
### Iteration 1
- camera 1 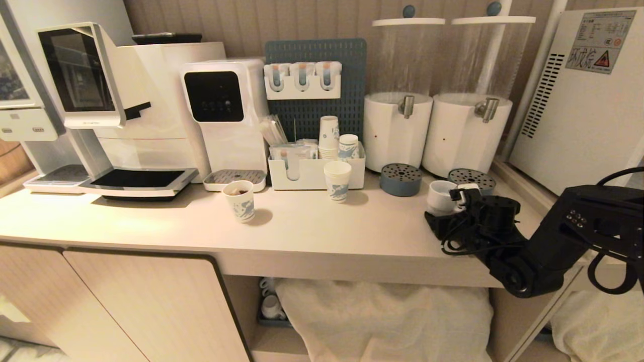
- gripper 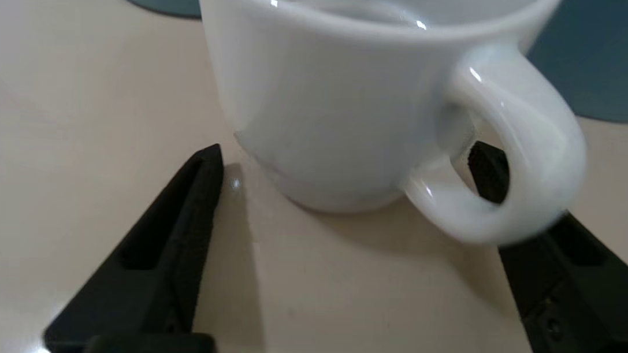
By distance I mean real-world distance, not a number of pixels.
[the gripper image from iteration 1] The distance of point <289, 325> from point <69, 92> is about 10.3 cm.
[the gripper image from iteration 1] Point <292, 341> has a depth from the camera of 8.9 cm.

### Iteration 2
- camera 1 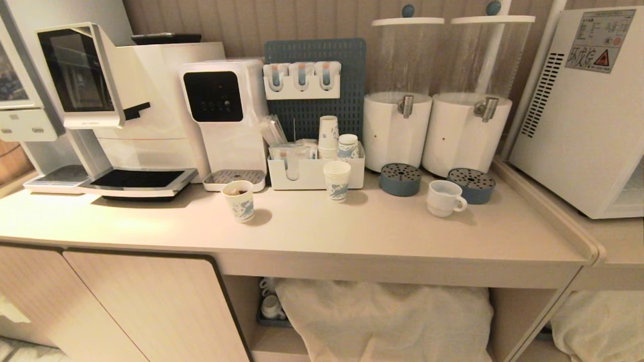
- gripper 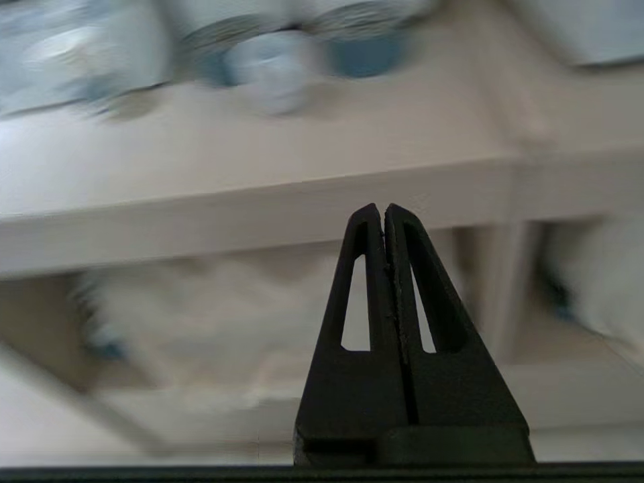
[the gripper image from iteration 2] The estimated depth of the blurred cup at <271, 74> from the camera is 49.5 cm.
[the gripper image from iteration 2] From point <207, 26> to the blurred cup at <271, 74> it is 23.6 cm.
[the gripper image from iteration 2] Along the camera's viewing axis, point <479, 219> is 49.5 cm out.
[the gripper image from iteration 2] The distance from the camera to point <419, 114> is 48.9 cm.
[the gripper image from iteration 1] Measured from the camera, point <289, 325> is 9.1 cm away.
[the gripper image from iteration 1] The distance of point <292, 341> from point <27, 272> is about 6.7 cm.
